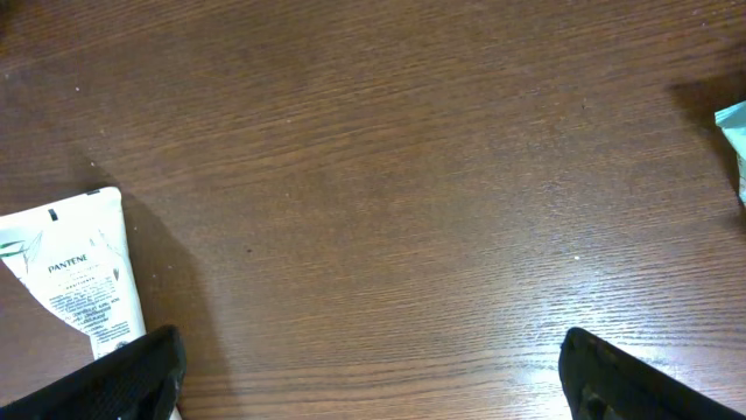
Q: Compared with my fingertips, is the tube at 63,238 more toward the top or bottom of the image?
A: Top.
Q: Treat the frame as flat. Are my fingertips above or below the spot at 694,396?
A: Above.
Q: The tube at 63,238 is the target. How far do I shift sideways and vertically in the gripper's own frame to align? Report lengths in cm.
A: 19.5 cm to the left, 4.5 cm down.
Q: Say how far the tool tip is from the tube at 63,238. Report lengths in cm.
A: About 24.2 cm.
